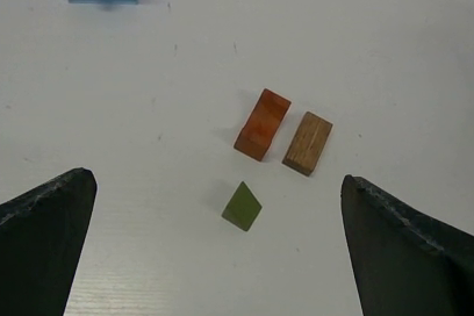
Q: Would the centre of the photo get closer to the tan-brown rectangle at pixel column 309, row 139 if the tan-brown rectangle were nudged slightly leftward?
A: yes
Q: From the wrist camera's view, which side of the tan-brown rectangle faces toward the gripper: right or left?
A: left
